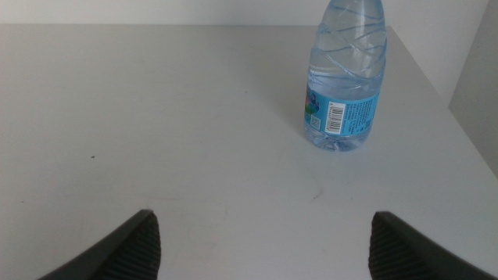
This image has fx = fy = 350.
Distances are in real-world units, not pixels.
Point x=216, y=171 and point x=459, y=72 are 54 cm apart.
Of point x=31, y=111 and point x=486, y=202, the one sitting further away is point x=31, y=111.
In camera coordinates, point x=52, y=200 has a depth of 30 cm.
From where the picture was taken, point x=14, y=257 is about 26 cm away.
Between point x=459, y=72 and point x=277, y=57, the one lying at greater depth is point x=459, y=72.
